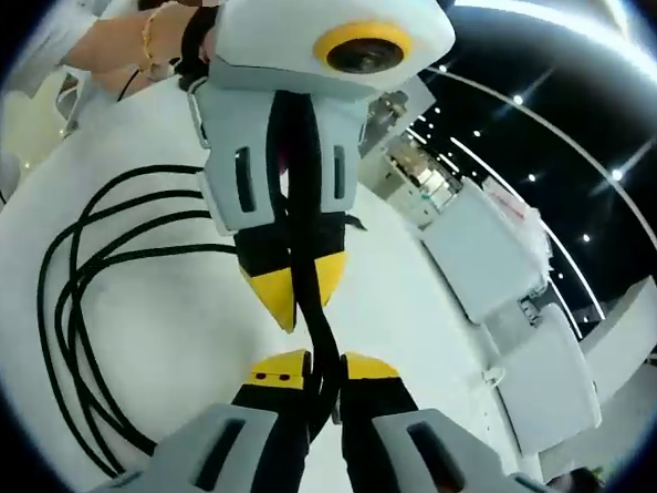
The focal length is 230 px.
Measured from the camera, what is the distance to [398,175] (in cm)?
350.7

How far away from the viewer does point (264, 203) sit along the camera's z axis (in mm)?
96

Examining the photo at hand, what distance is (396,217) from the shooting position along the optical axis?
740mm

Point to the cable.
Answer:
[68, 295]

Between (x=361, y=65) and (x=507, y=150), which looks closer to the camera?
(x=361, y=65)

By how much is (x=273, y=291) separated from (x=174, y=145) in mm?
220

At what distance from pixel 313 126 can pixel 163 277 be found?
0.416 feet

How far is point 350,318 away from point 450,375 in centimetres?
22.6

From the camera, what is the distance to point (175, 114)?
9.42 inches

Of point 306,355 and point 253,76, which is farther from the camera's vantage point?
point 306,355

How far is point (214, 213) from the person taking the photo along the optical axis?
0.090 metres

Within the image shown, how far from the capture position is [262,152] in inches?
3.48

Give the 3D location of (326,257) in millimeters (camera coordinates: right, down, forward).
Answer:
(-1, 6, 123)

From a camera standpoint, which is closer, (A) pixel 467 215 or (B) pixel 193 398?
(B) pixel 193 398

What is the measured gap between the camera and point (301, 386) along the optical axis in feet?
0.241

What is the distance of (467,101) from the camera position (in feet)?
10.746

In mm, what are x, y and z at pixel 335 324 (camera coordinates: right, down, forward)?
(7, 73, 211)

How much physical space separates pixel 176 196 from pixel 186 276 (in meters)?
0.080
